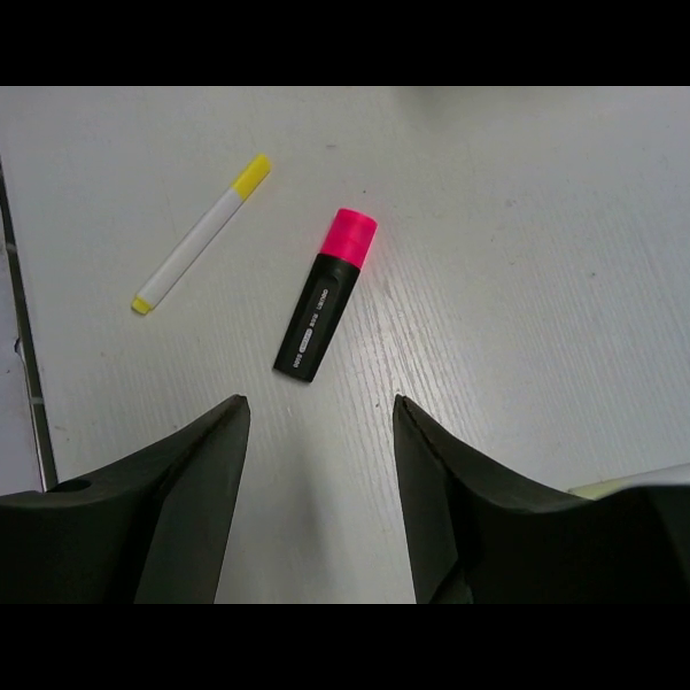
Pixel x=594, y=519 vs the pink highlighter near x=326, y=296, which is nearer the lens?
In this photo, of pixel x=594, y=519 and the pink highlighter near x=326, y=296, the one closer to the camera is pixel x=594, y=519.

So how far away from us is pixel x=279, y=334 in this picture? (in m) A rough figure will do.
Pixel x=279, y=334 has a depth from the camera of 0.27 meters.

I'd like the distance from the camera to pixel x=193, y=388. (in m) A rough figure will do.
The distance between the camera and pixel x=193, y=388 comes out to 0.26 meters.

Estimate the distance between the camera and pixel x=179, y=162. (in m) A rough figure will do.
The distance from the camera to pixel x=179, y=162 is 0.29 meters.

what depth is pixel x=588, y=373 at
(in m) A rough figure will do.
The image puts pixel x=588, y=373 at a depth of 0.28 meters.

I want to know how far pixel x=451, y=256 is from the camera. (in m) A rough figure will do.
The depth of pixel x=451, y=256 is 0.29 meters.

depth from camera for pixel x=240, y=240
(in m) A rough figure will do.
In this image, the depth of pixel x=240, y=240 is roughly 0.28 meters.

